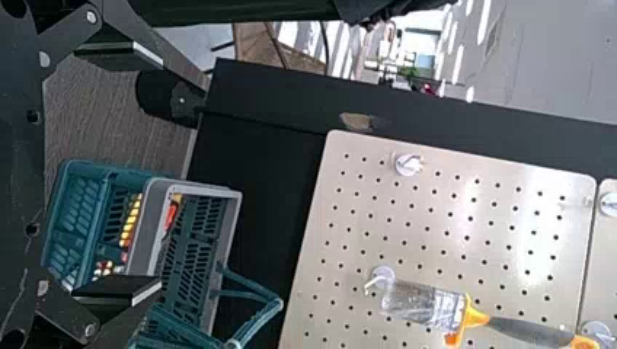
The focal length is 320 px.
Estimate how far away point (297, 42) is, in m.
2.400
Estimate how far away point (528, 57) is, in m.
2.967
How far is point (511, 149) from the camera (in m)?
0.525
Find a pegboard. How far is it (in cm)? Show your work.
Location: (475, 226)
Opposite edges: (304, 238), (579, 287)
Apparent size = √((579 − 304)² + (287 − 238)²) = 279 px
Real size ≈ 39.4 cm
Depth = focal length × real size ÷ apparent size = 320 × 39.4 ÷ 279 = 45.2 cm
